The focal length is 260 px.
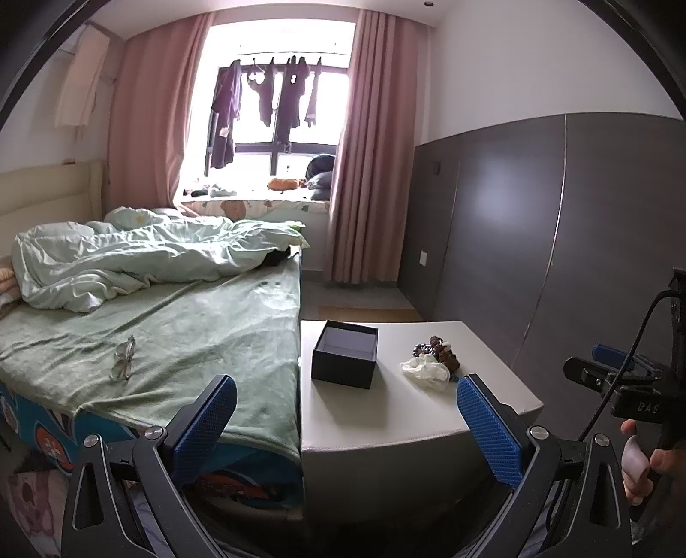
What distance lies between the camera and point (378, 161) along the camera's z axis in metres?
1.667

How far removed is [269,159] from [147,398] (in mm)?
2791

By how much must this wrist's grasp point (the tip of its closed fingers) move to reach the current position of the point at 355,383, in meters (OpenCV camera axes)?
(0.016, 0.106, 0.291)

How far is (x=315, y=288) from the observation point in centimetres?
198.9

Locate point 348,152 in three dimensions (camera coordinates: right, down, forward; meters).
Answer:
(0.021, -1.005, 1.628)

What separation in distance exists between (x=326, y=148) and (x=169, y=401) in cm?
281.6

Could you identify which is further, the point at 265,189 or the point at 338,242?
the point at 265,189

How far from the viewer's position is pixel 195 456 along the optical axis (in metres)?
0.067

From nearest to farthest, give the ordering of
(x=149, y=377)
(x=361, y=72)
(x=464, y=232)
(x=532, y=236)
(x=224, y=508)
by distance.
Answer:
(x=224, y=508)
(x=149, y=377)
(x=532, y=236)
(x=464, y=232)
(x=361, y=72)

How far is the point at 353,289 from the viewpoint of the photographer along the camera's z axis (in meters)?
2.044

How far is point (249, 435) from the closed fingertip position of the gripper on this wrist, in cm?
25.3

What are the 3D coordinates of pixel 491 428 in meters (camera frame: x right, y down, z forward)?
(0.052, 0.046, 0.076)

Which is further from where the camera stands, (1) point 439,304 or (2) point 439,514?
(1) point 439,304

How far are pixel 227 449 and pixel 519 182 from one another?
1.177 m

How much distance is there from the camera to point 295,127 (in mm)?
2041

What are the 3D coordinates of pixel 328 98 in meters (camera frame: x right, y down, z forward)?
(-0.183, -2.071, 2.172)

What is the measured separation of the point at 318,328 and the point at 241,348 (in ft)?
0.598

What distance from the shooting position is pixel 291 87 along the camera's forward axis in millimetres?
1789

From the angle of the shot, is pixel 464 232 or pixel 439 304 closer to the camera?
pixel 464 232

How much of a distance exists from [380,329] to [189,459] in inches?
22.34

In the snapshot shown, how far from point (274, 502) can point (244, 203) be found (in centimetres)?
192.1

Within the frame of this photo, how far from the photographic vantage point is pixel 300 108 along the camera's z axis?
1932 millimetres

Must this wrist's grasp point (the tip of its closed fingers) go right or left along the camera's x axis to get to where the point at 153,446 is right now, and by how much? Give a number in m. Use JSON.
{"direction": "left", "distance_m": 0.058}

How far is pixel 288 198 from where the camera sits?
6.440 feet

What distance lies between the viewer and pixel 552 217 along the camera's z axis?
25.78 inches

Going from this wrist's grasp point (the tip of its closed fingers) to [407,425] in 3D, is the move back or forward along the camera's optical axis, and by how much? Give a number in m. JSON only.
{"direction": "forward", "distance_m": 0.216}

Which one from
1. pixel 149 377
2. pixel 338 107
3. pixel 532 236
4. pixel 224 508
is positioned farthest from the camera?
pixel 338 107
